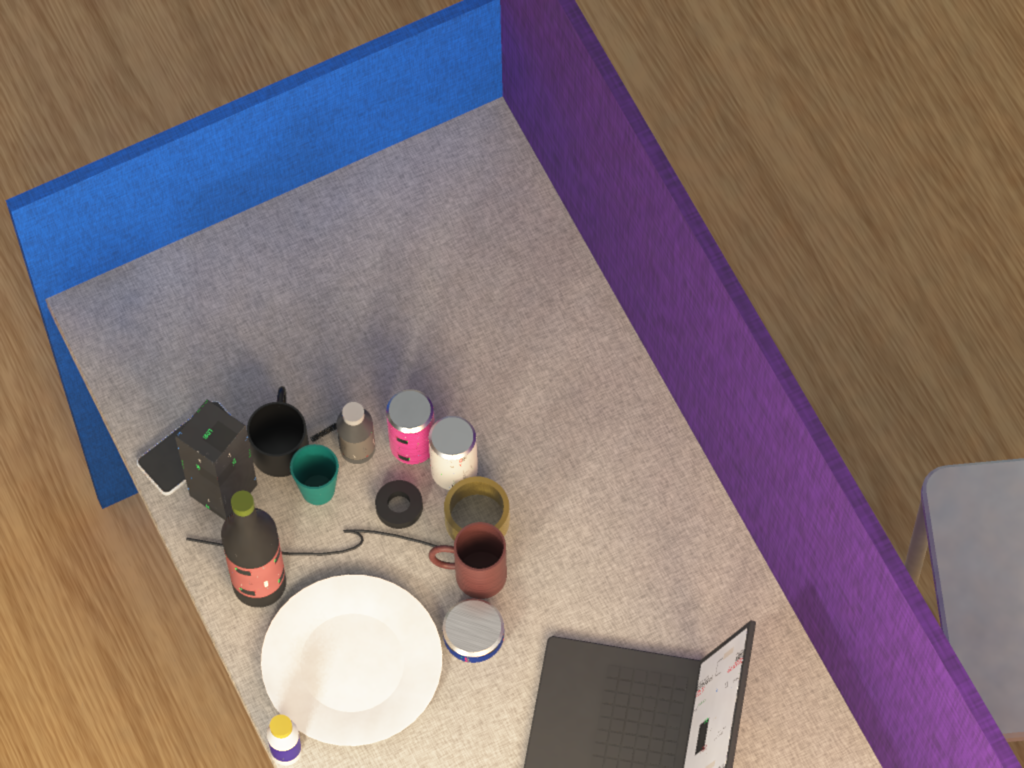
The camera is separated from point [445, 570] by 4.99 m.
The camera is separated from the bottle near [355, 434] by 4.97 m.
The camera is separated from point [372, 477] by 5.04 m.
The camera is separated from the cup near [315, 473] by 5.04 m.
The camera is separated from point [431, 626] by 4.93 m.
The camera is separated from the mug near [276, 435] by 5.07 m.
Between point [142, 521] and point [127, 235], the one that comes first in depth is point [127, 235].
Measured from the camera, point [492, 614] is 4.92 m away.
